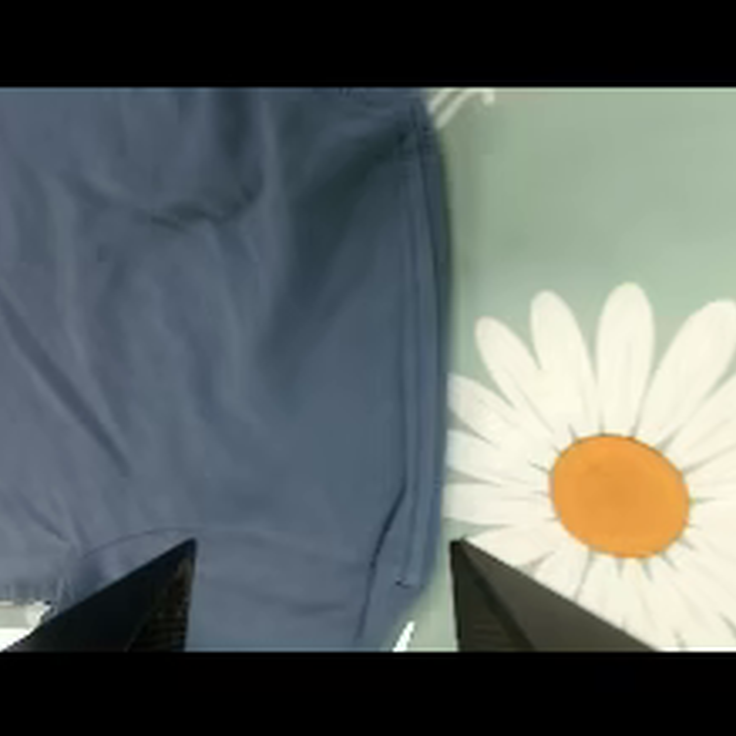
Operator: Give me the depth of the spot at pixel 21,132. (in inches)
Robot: 11.9 inches
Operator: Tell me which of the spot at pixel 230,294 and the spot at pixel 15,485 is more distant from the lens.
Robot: the spot at pixel 15,485
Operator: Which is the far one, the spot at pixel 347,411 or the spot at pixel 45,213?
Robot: the spot at pixel 45,213
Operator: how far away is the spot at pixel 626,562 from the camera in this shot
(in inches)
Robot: 9.4 inches
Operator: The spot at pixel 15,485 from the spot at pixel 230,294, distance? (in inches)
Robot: 8.1 inches
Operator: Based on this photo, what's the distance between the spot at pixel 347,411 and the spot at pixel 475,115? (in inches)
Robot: 4.2 inches
